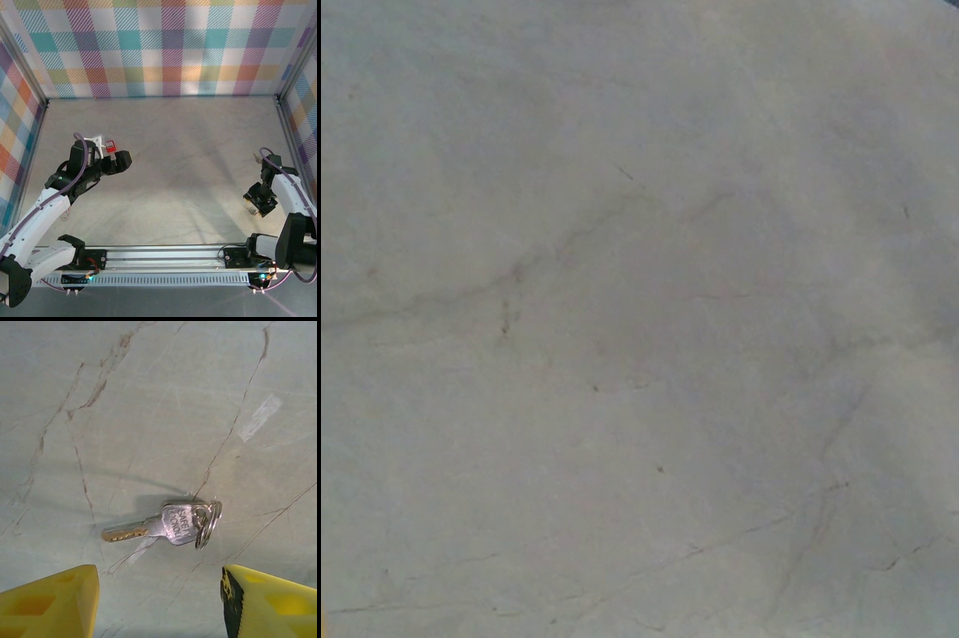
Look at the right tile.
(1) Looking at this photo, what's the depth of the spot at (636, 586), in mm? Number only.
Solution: 282
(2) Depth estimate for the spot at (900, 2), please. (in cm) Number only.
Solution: 57.1
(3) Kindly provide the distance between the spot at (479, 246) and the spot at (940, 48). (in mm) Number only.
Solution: 474
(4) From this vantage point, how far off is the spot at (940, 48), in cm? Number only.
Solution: 58.0
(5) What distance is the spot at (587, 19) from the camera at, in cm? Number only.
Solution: 38.3
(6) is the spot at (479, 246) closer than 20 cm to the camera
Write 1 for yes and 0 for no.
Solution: 0
